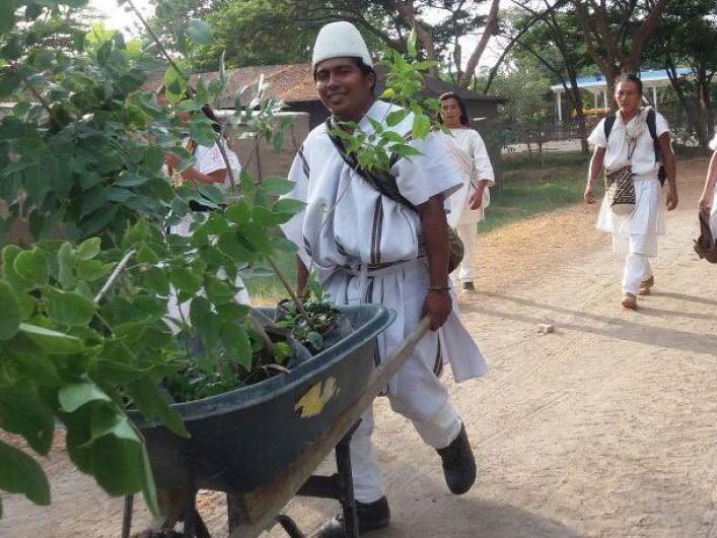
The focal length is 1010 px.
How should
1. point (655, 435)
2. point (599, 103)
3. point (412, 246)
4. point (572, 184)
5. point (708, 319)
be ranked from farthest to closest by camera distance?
1. point (599, 103)
2. point (572, 184)
3. point (708, 319)
4. point (655, 435)
5. point (412, 246)

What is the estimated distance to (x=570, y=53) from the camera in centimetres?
3565

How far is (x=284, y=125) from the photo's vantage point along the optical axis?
3.14 m

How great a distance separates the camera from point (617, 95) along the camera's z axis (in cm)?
778

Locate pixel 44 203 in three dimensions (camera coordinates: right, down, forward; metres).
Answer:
(-0.69, -0.14, 2.24)

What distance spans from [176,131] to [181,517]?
103cm

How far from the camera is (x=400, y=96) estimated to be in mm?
3386

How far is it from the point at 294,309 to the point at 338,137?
87 centimetres

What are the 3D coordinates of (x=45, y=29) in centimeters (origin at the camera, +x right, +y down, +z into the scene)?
(-70, -53, 227)

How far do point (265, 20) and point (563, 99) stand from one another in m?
32.1

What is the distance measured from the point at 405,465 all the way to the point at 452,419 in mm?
827

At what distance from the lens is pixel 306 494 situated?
3575mm

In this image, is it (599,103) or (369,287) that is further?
(599,103)

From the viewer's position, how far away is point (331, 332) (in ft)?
10.0

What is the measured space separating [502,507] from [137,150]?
96.2 inches

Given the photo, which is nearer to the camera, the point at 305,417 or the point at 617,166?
the point at 305,417

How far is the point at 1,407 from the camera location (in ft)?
4.69

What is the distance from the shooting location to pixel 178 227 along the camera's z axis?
4.36 metres

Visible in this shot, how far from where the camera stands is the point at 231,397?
223 centimetres

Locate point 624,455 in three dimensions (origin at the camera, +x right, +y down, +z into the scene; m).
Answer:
(1.22, 0.86, 4.62)

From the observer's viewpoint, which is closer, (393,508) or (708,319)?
(393,508)

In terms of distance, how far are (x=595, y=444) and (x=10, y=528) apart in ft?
8.64

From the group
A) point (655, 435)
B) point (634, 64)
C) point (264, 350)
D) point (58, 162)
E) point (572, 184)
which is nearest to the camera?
point (58, 162)
